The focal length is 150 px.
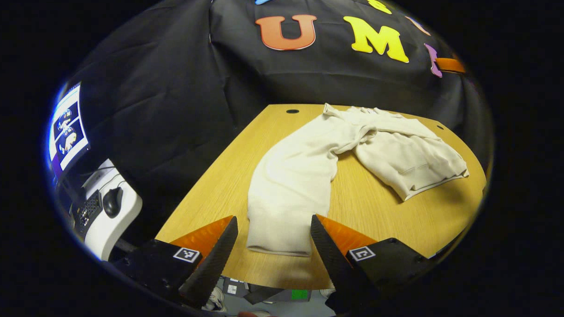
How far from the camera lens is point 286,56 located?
548 millimetres

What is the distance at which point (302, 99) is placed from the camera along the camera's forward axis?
68.0cm

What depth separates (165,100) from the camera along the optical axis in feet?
1.436

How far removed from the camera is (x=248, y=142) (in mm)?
358

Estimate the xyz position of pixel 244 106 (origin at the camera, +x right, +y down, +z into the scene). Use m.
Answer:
(-0.200, -0.324, 0.743)

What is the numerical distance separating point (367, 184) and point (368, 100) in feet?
2.024

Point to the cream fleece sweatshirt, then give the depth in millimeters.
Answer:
(398, 146), 246 millimeters

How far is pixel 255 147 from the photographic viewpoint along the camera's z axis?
33.4 centimetres

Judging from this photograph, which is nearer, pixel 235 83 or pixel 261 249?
pixel 261 249

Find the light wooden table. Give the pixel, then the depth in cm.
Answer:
(388, 220), 14.9 cm

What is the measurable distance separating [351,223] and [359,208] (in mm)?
32

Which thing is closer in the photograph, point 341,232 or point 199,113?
point 341,232

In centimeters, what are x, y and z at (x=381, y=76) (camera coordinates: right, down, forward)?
(49.4, -45.3, 50.2)

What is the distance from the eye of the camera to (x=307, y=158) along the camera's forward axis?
270mm

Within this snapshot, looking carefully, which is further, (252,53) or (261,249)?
(252,53)

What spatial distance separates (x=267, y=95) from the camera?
27.43 inches

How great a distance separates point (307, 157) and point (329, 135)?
0.277 ft

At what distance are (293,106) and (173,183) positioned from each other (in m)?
0.714

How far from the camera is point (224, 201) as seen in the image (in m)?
0.207
